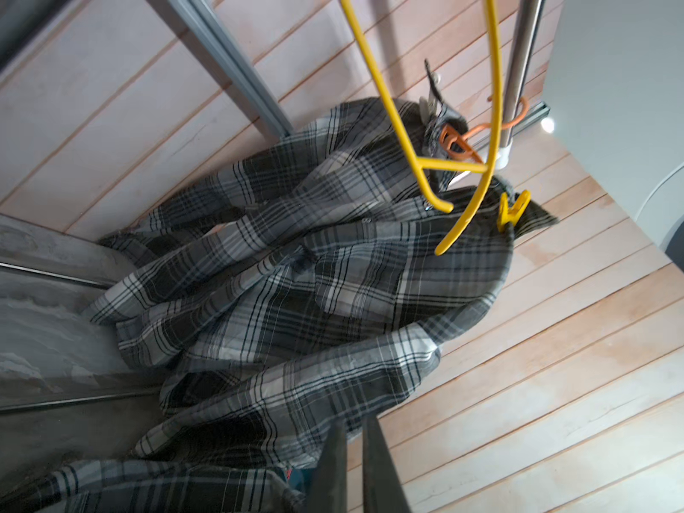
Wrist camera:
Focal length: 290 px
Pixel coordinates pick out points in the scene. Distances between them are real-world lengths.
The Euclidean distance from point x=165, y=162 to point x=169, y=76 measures 4.9 inches.
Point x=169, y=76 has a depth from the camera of 14.6 inches.
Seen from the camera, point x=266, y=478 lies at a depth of 9.6 inches.
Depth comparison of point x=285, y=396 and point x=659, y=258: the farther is point x=659, y=258.
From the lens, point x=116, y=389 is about 15.9 inches away.
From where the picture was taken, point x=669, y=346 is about 20.7 inches away.
